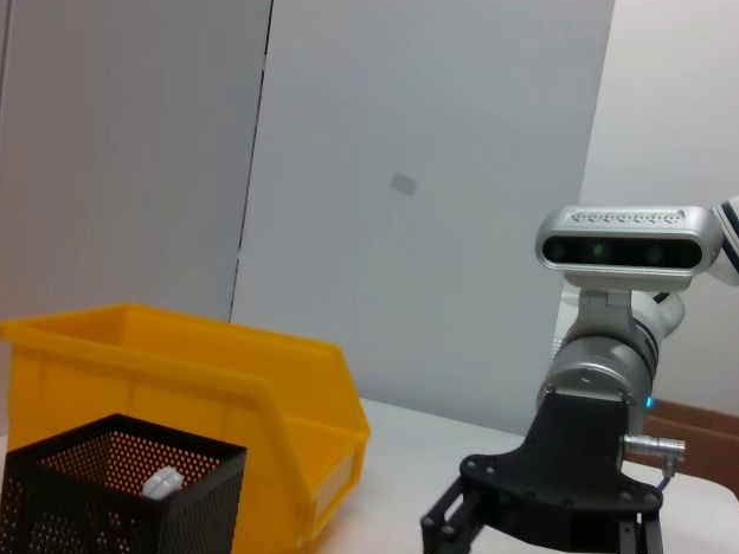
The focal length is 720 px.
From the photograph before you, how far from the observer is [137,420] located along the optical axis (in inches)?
13.60

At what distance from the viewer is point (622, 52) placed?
262.5 centimetres

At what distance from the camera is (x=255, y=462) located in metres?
0.419

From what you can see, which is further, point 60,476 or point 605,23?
point 605,23

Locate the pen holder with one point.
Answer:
(121, 489)

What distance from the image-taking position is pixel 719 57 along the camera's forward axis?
100.83 inches

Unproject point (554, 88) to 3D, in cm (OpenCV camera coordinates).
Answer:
(21.0, -21.5, 82.8)

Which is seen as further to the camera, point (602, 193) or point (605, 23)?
point (602, 193)

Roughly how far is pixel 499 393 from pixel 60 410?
0.548 metres

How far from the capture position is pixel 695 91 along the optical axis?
2.588 metres

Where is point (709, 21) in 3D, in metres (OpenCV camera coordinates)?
(1.186, -0.891, 2.555)

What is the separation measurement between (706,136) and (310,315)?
2179 mm

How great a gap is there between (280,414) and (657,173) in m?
2.545

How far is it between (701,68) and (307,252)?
2.195 metres

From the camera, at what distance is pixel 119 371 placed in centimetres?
43.6

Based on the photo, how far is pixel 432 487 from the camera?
0.621 metres

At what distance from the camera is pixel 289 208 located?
0.909m
